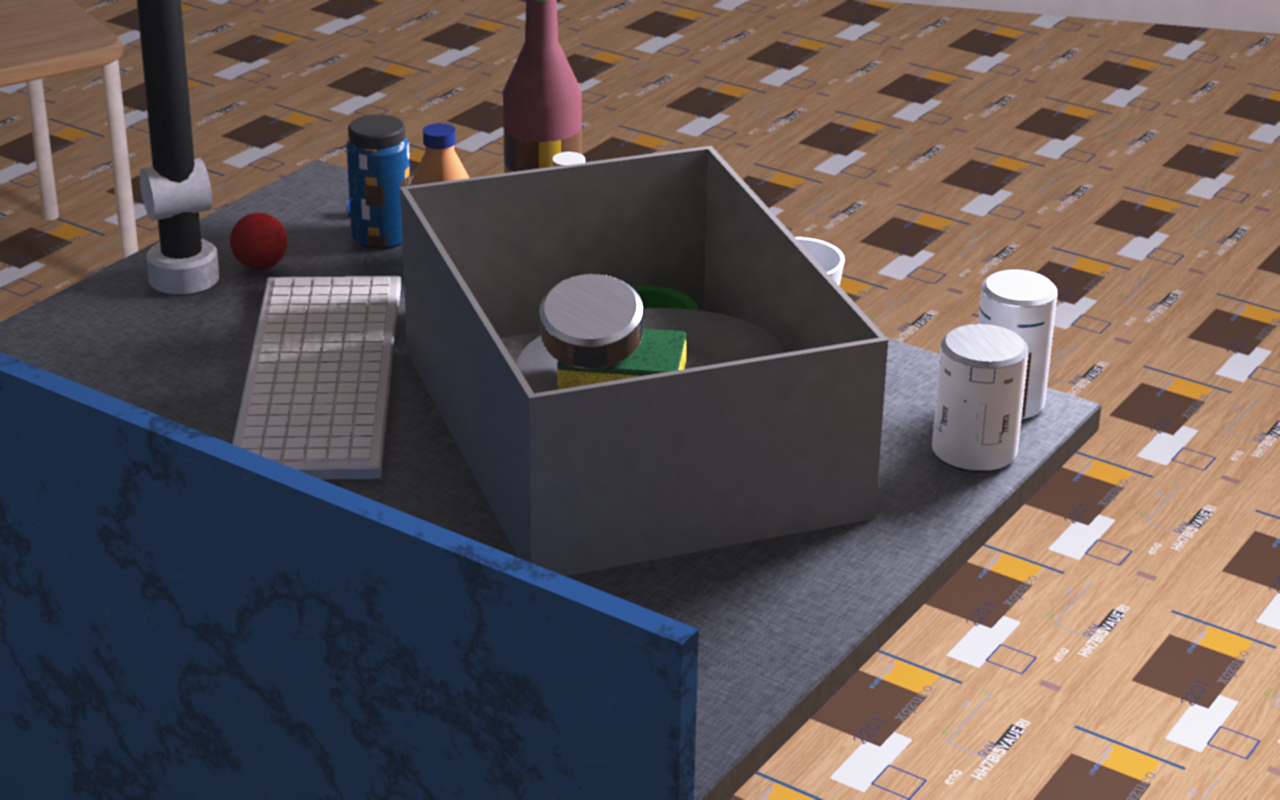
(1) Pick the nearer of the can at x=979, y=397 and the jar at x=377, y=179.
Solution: the can
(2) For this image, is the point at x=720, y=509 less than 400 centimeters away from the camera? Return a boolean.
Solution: true
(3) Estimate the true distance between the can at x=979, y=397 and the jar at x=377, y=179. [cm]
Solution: roughly 69 centimeters
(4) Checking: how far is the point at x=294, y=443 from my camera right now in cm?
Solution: roughly 204 centimeters
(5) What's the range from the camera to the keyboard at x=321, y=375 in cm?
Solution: roughly 215 centimeters
